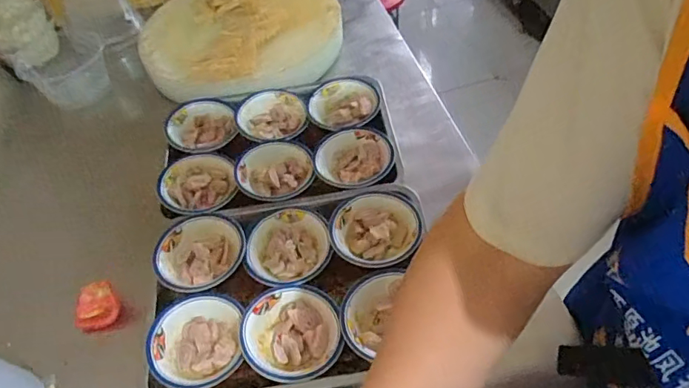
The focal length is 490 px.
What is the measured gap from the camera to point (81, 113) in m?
0.980

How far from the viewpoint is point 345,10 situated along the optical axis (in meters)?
1.106

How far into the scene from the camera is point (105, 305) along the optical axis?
0.646 meters

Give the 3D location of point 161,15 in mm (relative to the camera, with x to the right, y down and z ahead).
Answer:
(-381, -365, 1054)

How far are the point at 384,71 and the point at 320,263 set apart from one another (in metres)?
0.467

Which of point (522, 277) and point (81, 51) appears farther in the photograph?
point (81, 51)

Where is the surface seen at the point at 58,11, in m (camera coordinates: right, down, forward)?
(-0.585, -0.368, 1.038)

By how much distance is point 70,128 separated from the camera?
97.8 cm

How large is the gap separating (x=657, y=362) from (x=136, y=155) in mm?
1016

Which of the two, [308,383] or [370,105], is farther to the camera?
[370,105]

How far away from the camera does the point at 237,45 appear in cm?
94.4

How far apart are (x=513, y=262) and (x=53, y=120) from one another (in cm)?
93.0

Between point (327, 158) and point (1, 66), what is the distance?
0.717 m

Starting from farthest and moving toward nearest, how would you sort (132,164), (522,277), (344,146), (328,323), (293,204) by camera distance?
(132,164), (344,146), (293,204), (328,323), (522,277)

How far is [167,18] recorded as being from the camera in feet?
3.374

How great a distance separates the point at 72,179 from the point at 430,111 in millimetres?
722

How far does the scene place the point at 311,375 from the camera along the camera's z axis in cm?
56.0

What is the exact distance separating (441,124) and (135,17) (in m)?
0.720

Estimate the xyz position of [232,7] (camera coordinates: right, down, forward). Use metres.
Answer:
(-0.228, -0.373, 1.032)

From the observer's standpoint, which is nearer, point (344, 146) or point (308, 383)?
point (308, 383)

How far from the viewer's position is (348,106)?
87.6 cm

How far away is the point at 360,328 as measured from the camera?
0.617 metres

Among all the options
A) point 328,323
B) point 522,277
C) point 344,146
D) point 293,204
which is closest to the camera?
point 522,277
